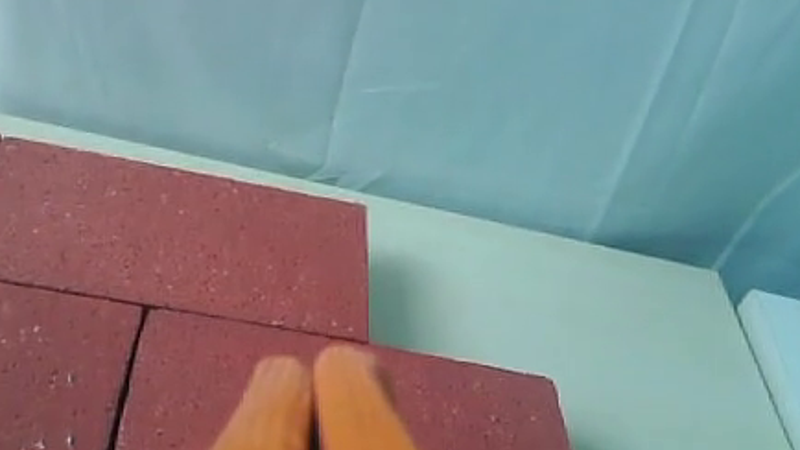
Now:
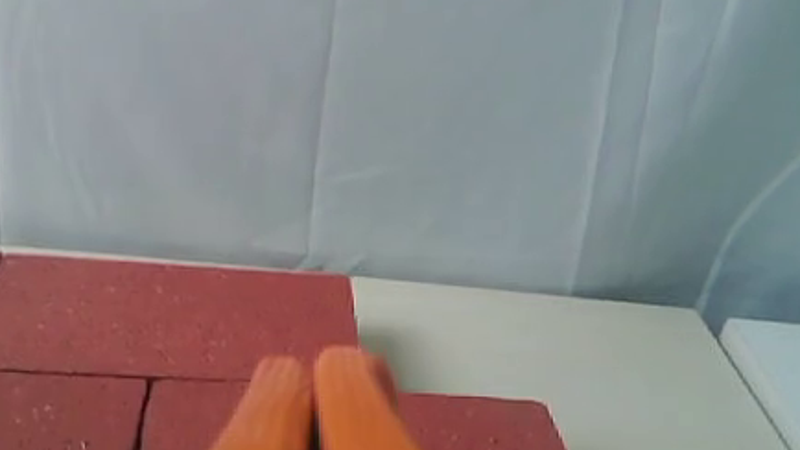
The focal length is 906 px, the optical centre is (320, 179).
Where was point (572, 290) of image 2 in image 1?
[594, 235]
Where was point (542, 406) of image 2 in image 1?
[551, 384]
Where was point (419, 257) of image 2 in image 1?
[441, 181]
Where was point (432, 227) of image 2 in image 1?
[460, 154]
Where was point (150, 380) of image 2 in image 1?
[145, 309]
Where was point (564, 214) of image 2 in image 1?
[603, 160]
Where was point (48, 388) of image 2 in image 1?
[38, 306]
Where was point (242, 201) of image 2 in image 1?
[262, 101]
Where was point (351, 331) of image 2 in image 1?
[361, 272]
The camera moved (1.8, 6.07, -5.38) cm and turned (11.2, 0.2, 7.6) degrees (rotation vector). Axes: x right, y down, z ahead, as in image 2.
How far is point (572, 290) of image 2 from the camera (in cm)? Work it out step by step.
Same point in image 1: (594, 235)
Lens distortion: small
Without the rotation = (594, 235) rotated by (-11.2, -0.2, -7.6) degrees = (615, 378)
Parallax in y = 378 - 290 = 88 px
Pixels from centre = 378 - 179 = 199 px
Depth = (focal length · move down - pixels from centre · move ahead) / parallax = (906 · 6.07 - 199 · (-5.38)) / 88 = (5499.42 - (-1070.62)) / 88 = 6570.04 / 88 = 74.7 cm
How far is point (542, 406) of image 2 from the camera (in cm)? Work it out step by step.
Same point in image 1: (551, 384)
Lens distortion: small
Without the rotation = (551, 384) rotated by (-11.2, -0.2, -7.6) degrees = (601, 545)
Parallax in y = 545 - 406 = 139 px
Pixels from centre = 545 - 179 = 366 px
Depth = (focal length · move down - pixels from centre · move ahead) / parallax = (906 · 6.07 - 366 · (-5.38)) / 139 = (5499.42 - (-1969.08)) / 139 = 7468.5 / 139 = 53.7 cm
